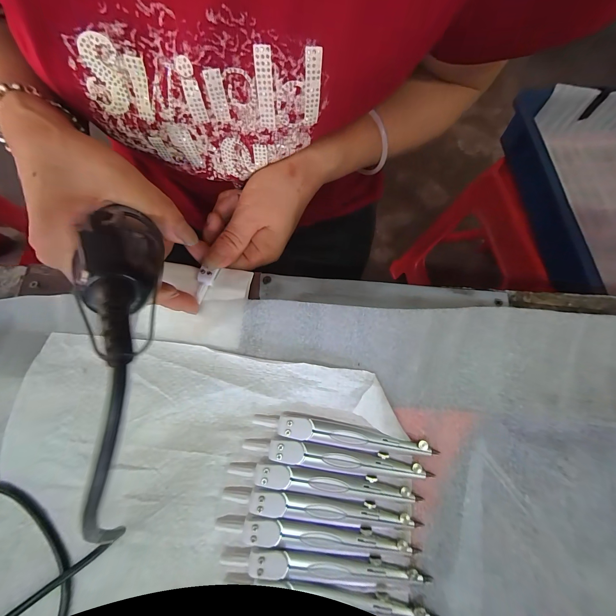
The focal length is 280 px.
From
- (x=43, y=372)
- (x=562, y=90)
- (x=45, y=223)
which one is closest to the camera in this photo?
(x=45, y=223)

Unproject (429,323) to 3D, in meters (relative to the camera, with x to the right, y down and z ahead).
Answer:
(0.079, 0.010, 0.185)

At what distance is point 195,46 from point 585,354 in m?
0.327

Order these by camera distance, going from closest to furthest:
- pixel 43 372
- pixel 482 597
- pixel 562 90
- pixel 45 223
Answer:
1. pixel 45 223
2. pixel 482 597
3. pixel 43 372
4. pixel 562 90

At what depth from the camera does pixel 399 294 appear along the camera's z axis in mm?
231

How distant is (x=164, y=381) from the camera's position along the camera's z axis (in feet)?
0.694

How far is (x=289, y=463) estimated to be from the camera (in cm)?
19.1

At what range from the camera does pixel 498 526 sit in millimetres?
188

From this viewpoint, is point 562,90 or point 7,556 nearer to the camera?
point 7,556

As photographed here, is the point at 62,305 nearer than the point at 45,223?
No

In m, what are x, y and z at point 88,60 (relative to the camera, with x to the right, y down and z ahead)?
(-0.135, -0.152, 0.173)

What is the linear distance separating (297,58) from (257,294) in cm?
15.4

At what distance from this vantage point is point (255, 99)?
17.8cm

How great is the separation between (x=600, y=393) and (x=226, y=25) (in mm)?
342

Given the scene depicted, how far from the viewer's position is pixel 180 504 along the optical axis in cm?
18.5

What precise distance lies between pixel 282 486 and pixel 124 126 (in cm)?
27.2

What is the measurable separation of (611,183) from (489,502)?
0.614 m

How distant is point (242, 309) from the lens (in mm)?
220

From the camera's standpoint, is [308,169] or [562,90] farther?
[562,90]

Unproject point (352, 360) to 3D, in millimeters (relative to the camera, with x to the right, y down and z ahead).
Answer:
(30, 36, 193)

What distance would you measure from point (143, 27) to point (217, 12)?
0.181ft

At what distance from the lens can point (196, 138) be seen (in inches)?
8.05

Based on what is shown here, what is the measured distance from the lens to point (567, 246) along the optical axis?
39.1 cm
